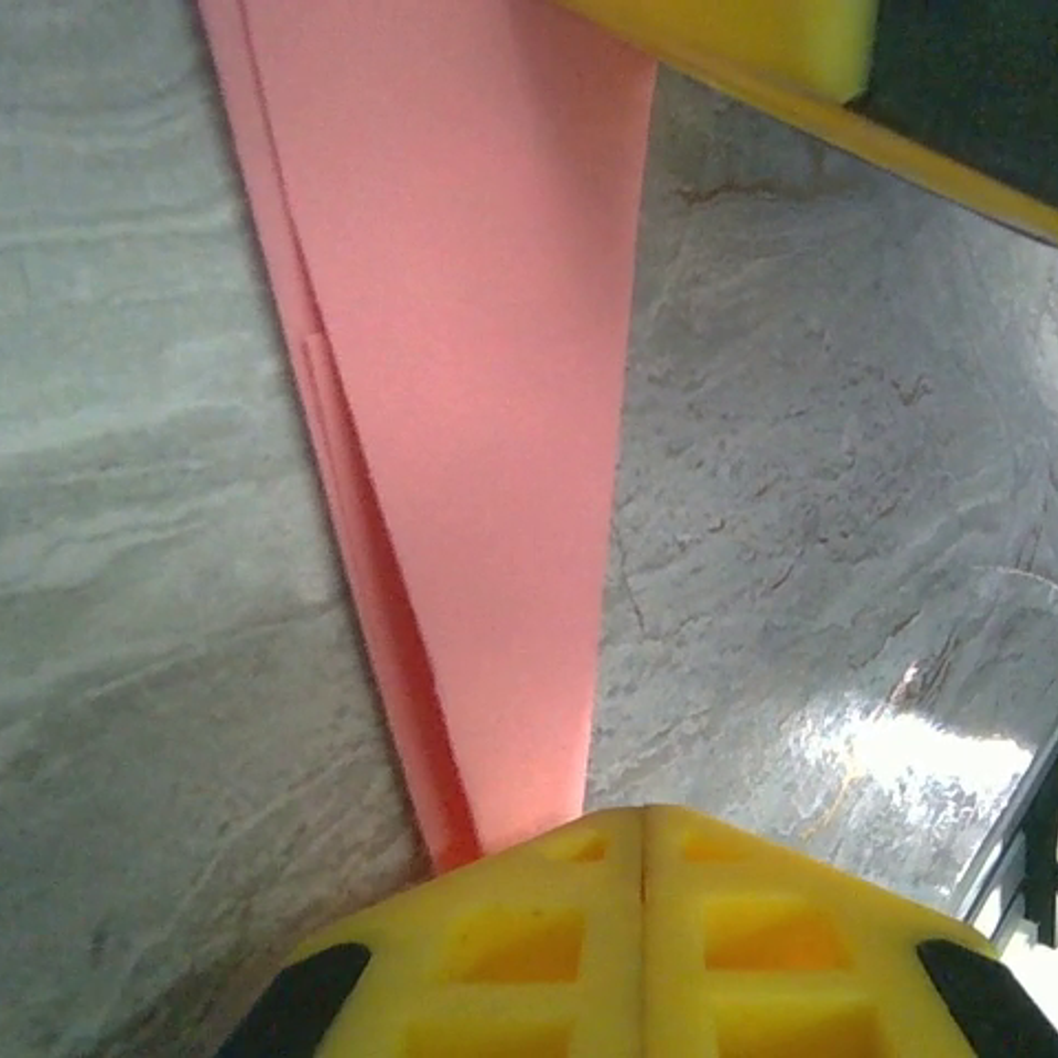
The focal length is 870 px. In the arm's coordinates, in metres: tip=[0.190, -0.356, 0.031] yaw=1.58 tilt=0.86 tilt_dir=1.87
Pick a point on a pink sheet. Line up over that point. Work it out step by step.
Pink sheet: at (441, 153)
Where the gripper would land: (531, 798)
Error right in the picture: about -0.010 m
Error up in the picture: about 0.071 m
Picture right, in the arm's axes = (cos(yaw), sin(yaw)) = (cos(1.58), sin(1.58)) = (-0.009, 1.000)
Picture up, in the arm's axes = (-sin(yaw), cos(yaw)) = (-1.000, -0.009)
Move = error right * picture right + error up * picture up = -0.010 * (-0.009, 1.000) + 0.071 * (-1.000, -0.009) = (-0.071, -0.011) m
New position = tip + move = (0.190, -0.356) + (-0.071, -0.011) = (0.119, -0.367) m
Distance to move = sqrt((-0.071)^2 + (-0.011)^2) = 0.072 m
Lined up before moving (within 0.02 m)? 0.072 >= 0.02, so no
